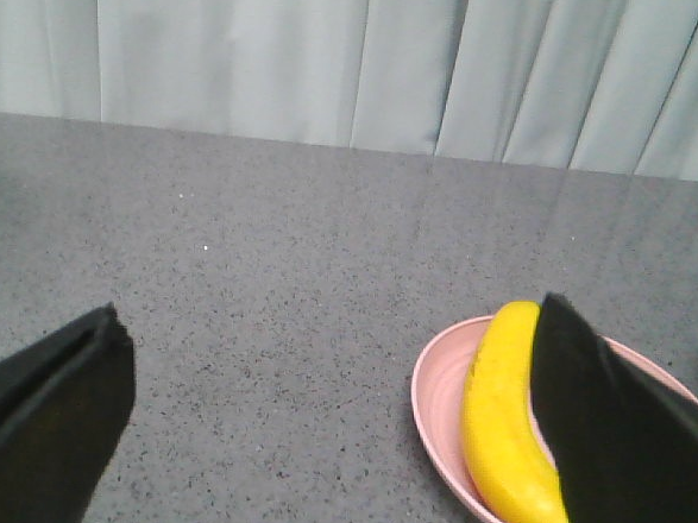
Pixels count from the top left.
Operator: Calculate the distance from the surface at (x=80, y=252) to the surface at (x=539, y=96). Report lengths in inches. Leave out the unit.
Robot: 22.5
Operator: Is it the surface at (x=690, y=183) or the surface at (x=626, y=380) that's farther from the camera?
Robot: surface at (x=690, y=183)
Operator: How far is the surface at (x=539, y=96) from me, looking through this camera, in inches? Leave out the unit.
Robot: 29.3
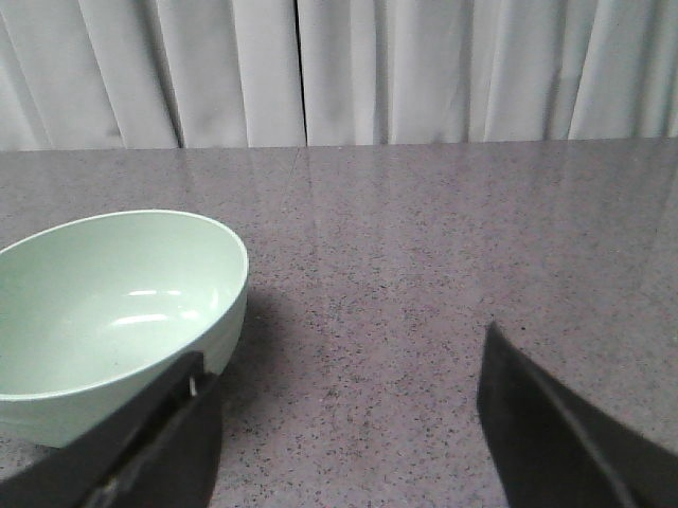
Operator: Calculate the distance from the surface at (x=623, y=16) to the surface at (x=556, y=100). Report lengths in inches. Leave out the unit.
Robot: 5.0
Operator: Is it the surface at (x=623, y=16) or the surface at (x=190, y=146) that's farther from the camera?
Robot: surface at (x=190, y=146)
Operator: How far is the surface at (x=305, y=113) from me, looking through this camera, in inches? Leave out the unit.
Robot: 30.7
